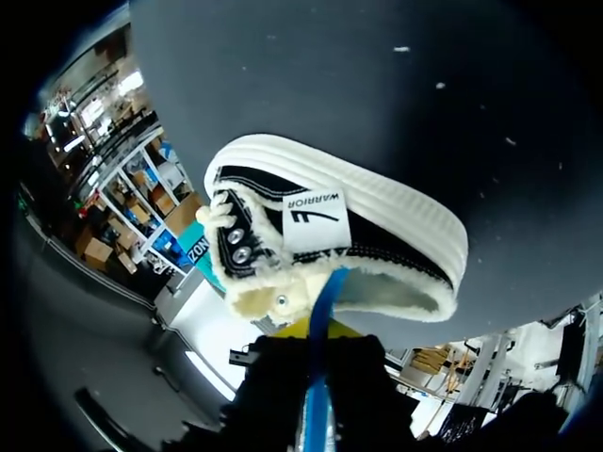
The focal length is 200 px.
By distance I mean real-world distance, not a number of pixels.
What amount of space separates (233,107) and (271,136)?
0.180 feet

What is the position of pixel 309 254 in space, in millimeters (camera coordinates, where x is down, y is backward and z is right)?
(7, -104, -3)

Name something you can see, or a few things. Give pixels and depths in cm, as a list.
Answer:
- insole (325, 299): 9.9 cm
- shoe (377, 226): 10.5 cm

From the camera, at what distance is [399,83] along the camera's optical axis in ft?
0.208

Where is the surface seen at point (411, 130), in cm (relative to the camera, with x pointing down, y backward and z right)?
(-5.6, -8.0, 4.9)

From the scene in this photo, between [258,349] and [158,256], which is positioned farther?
[158,256]

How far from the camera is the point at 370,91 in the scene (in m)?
0.076

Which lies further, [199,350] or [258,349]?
[199,350]

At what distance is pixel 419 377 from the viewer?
2255 mm

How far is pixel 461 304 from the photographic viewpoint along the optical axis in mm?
152

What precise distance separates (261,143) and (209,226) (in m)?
0.076

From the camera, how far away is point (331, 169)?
120 mm

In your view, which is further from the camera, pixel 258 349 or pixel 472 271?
pixel 472 271

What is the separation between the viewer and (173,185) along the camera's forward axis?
1899 mm

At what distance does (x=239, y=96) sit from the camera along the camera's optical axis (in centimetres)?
12.5

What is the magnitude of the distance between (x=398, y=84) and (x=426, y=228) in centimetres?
7.9

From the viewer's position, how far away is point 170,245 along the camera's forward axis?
2.511 m

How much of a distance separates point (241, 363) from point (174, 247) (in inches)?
129.43
